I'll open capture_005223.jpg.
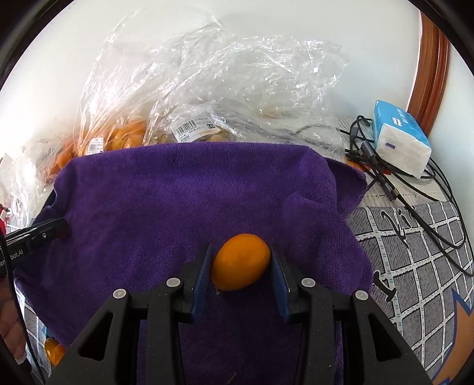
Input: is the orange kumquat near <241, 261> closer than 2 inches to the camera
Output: no
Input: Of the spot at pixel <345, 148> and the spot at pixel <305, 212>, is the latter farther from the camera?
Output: no
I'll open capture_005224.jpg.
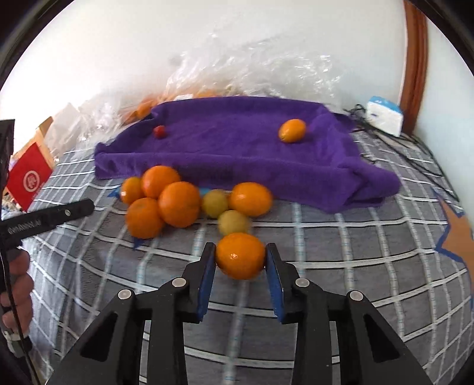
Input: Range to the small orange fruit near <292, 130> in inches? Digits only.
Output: 8.8
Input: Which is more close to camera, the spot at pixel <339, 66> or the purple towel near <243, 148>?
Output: purple towel near <243, 148>
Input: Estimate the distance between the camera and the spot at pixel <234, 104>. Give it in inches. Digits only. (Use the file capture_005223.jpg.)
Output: 8.0
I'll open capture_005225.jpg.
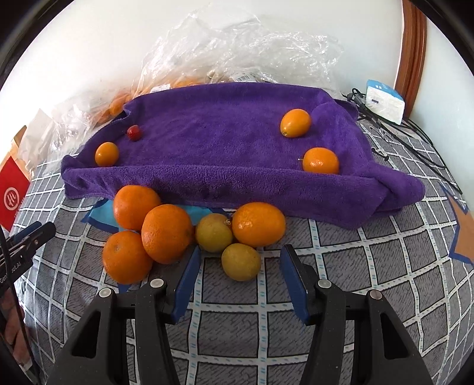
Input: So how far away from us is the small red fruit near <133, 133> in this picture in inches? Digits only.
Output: 8.2
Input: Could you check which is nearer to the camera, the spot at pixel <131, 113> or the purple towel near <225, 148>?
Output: purple towel near <225, 148>
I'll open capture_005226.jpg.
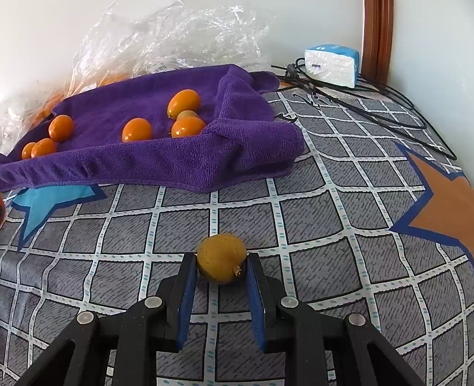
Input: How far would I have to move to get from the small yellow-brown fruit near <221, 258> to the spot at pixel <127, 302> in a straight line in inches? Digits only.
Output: 2.6
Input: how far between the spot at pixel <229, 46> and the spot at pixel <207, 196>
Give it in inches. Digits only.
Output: 13.3
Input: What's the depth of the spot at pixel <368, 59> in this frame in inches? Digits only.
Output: 16.0
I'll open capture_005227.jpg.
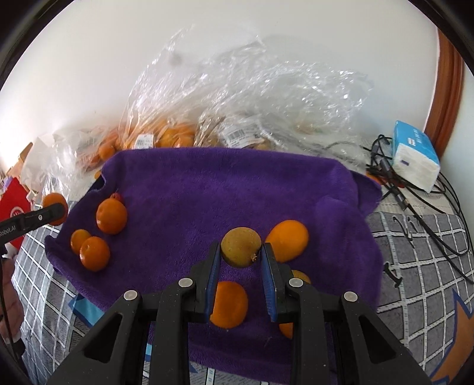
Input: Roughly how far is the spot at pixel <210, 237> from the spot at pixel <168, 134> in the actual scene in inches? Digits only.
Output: 7.8
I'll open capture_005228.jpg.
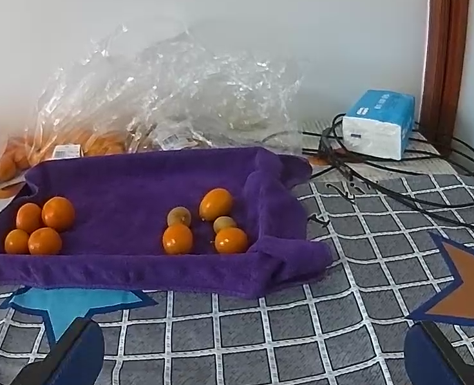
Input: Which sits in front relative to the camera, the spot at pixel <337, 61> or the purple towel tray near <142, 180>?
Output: purple towel tray near <142, 180>
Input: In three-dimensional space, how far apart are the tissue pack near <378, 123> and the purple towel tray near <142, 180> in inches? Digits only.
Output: 13.1
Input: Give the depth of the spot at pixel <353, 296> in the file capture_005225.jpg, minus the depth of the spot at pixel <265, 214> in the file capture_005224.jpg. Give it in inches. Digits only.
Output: -4.0
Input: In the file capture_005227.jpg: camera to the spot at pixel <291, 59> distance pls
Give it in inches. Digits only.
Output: 9.2
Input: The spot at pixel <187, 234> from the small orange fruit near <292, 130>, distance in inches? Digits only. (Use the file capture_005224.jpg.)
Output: 7.2
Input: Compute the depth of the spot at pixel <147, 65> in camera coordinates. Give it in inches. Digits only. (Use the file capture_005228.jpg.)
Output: 23.4
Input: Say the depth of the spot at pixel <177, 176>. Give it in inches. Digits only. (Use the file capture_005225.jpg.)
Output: 5.0
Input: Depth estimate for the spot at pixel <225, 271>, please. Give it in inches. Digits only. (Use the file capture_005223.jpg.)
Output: 3.9
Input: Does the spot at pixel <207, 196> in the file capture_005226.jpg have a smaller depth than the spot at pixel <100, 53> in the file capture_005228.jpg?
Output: yes
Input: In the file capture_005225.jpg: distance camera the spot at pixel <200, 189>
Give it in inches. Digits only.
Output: 5.2
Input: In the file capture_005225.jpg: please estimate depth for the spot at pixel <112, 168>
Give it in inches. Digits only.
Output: 5.4
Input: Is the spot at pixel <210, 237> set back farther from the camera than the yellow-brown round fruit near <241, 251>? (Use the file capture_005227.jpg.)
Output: yes
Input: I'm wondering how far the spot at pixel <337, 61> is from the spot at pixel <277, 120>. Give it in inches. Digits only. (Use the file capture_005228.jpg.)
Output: 6.5
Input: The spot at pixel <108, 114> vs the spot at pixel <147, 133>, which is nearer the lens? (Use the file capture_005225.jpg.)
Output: spot at pixel <147, 133>
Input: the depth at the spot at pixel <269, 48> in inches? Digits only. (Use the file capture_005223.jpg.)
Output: 5.9
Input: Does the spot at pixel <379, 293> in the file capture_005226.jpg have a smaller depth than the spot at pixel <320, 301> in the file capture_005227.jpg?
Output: no
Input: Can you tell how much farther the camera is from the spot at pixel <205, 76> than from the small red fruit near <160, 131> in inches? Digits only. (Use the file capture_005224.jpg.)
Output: 3.9
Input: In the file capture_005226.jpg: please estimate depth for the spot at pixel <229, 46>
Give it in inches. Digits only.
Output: 14.1
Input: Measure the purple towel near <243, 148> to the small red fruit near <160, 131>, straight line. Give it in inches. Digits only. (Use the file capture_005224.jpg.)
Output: 5.9
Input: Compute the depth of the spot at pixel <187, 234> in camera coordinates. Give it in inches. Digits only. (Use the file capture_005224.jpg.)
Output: 6.2
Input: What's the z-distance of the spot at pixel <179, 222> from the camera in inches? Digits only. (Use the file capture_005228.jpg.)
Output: 16.6
